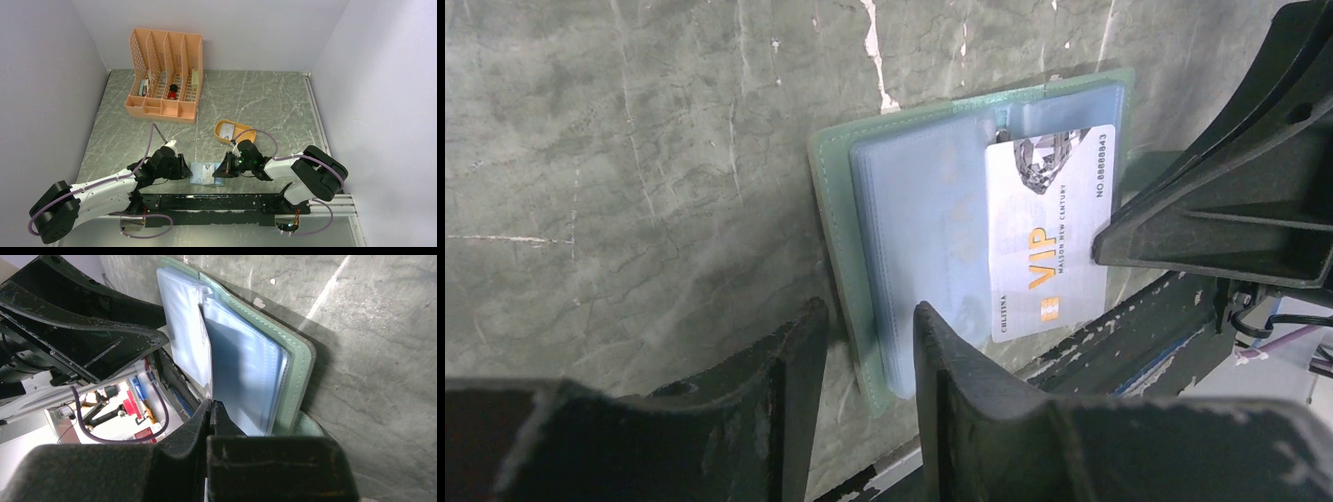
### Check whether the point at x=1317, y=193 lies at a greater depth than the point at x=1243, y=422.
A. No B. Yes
B

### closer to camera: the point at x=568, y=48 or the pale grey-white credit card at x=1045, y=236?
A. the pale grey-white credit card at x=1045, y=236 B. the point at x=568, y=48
B

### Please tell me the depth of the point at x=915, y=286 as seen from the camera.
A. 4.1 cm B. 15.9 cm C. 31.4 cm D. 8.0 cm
B

